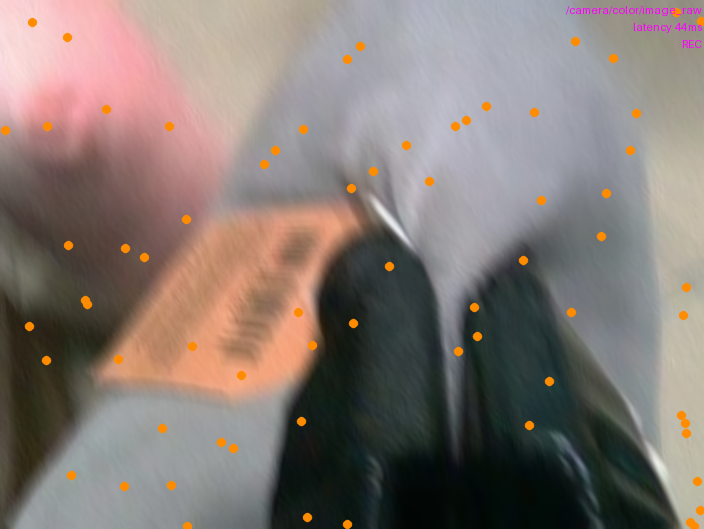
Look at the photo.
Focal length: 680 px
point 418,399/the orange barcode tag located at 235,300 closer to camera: point 418,399
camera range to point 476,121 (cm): 9.6
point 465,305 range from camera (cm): 7.4
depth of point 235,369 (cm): 11.5
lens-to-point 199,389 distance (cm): 11.6
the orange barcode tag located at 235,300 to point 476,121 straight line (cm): 5.7
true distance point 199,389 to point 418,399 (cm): 6.2
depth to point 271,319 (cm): 11.8
